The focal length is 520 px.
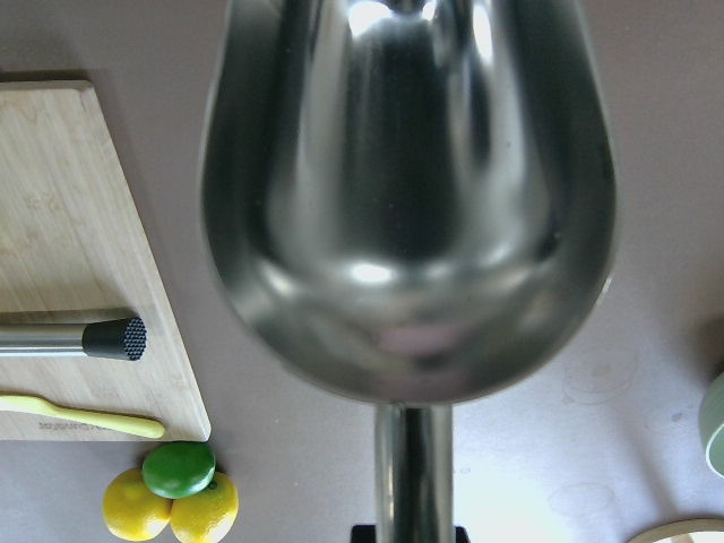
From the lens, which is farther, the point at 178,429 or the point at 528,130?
the point at 178,429

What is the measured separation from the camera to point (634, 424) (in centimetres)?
48.1

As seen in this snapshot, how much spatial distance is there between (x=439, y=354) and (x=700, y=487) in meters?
0.592

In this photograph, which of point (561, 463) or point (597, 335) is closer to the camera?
point (597, 335)

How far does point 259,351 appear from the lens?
434 millimetres

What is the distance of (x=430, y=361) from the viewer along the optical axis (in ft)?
0.321

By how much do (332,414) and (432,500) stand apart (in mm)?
410

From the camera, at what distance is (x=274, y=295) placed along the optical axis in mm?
105

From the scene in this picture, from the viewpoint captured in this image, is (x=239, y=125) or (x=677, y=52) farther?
(x=677, y=52)

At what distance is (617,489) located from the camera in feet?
1.790

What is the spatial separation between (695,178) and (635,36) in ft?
0.345

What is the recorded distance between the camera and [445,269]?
9.8 centimetres

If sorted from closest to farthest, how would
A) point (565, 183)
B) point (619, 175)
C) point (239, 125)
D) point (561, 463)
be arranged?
1. point (239, 125)
2. point (565, 183)
3. point (619, 175)
4. point (561, 463)

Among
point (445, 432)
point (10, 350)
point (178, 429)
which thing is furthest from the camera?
point (178, 429)

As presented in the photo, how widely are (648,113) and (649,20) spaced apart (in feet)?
0.173

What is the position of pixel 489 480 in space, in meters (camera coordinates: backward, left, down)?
(-0.540, -0.130, 0.217)

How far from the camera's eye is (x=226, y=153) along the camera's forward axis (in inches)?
4.80

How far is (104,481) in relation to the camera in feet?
1.840

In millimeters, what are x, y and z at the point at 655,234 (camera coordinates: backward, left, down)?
(-357, -199, -24)

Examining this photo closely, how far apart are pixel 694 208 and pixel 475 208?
0.310 m

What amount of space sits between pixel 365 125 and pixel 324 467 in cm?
49.2

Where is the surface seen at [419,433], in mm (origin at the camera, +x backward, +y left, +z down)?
(-88, -9, 28)

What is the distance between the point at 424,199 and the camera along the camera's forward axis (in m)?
0.100
